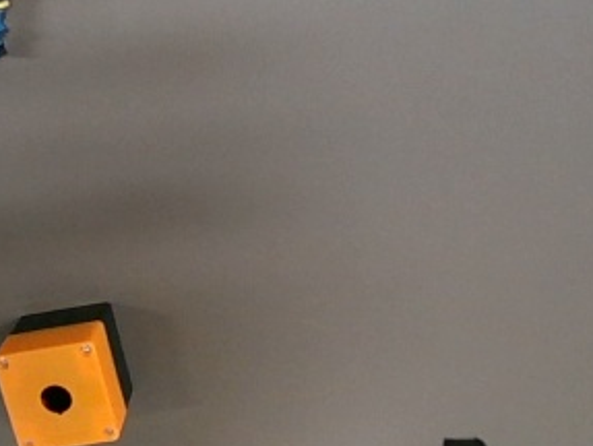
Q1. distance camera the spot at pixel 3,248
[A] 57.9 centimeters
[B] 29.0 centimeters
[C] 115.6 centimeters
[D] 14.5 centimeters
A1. A

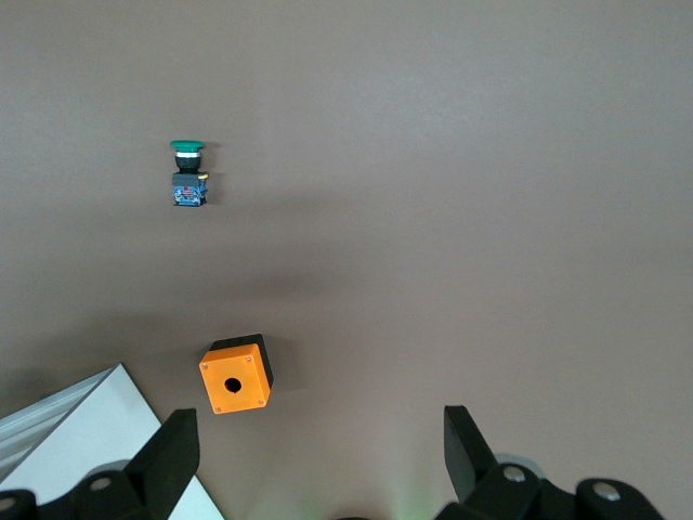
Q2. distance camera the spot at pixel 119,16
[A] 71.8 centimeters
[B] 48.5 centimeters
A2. B

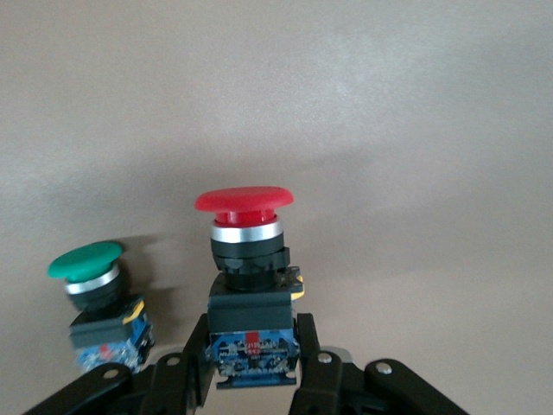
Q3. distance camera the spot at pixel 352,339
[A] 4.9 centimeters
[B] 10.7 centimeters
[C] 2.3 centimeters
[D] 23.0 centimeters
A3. D

